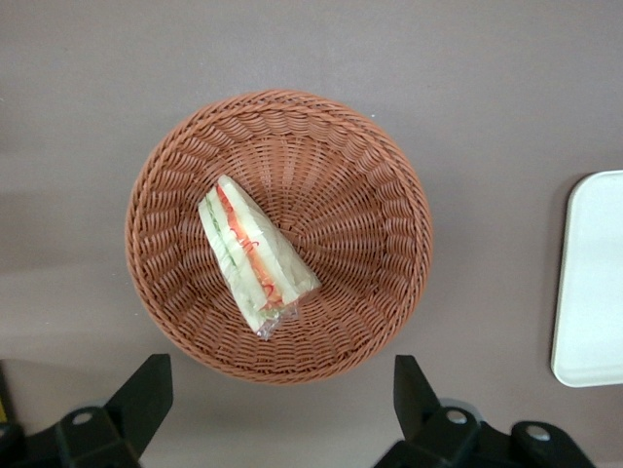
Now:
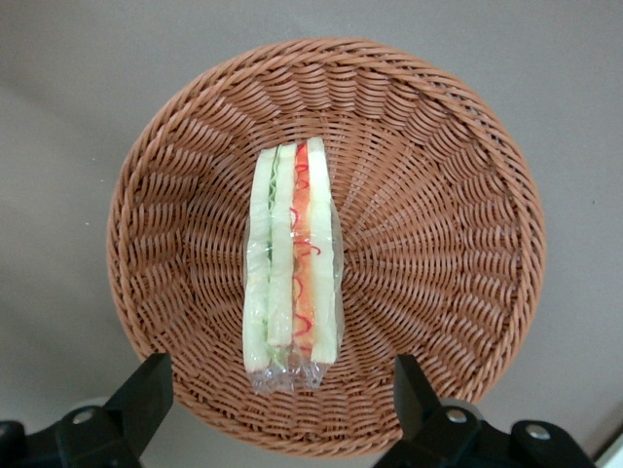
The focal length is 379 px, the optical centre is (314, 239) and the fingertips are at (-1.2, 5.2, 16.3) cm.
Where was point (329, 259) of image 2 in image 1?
[265, 244]
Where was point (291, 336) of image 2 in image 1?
[265, 299]
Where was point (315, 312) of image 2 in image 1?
[272, 277]
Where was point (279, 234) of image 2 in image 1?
[232, 247]
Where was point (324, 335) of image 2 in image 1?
[283, 288]
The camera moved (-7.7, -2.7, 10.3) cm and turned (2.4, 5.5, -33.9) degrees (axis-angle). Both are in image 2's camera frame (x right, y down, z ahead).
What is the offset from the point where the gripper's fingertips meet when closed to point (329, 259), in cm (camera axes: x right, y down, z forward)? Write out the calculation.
In image 1: (265, 244)
Lens distortion: small
Without the rotation = (265, 244) rotated by (-2.4, -5.5, 33.9) degrees = (231, 220)
Shift in x = 231 - 329 = -98 px
Pixels from centre = 231 - 314 = -83 px
Depth = (focal length * move right - pixels from centre * move ahead) / shift = (379 * (-7.7) - (-83) * 10.3) / (-98) = (-2918.3 - (-854.9)) / (-98) = -2063.4 / (-98) = 21.1 cm
Right of the camera = (x - centre x) * depth / focal length = (329 - 314) * 21.1 / 379 = 0.8 cm
Down from the camera = (y - centre y) * depth / focal length = (259 - 239) * 21.1 / 379 = 1.1 cm
Offset = (right, down, depth) - fingertips = (0.8, 1.1, 21.1) - (-1.2, 5.2, 16.3) = (2.0, -4.1, 4.8) cm
Would the fingertips close on that exact spot? no
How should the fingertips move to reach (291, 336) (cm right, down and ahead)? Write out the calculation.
In image 1: (265, 299)
Lens distortion: small
Without the rotation = (265, 299) rotated by (-2.4, -5.5, 33.9) degrees = (198, 267)
Shift in x = 198 - 291 = -93 px
Pixels from centre = 198 - 314 = -116 px
Depth = (focal length * move right - pixels from centre * move ahead) / shift = (379 * (-7.7) - (-116) * 10.3) / (-93) = (-2918.3 - (-1194.8)) / (-93) = -1723.5 / (-93) = 18.5 cm
Right of the camera = (x - centre x) * depth / focal length = (291 - 314) * 18.5 / 379 = -1.1 cm
Down from the camera = (y - centre y) * depth / focal length = (336 - 239) * 18.5 / 379 = 4.7 cm
Offset = (right, down, depth) - fingertips = (-1.1, 4.7, 18.5) - (-1.2, 5.2, 16.3) = (0.1, -0.5, 2.2) cm
Would the fingertips close on that exact spot? no
